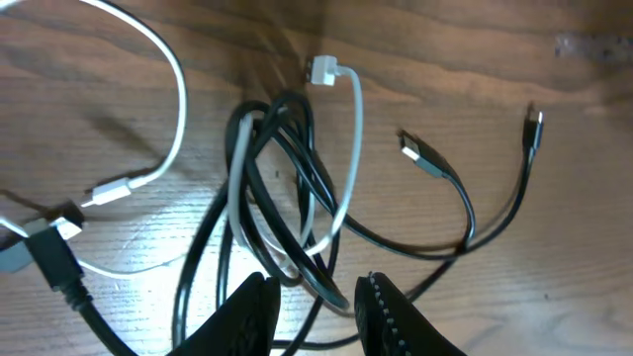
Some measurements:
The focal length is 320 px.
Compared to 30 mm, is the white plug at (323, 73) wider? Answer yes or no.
no
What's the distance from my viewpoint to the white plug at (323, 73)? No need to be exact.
17 cm
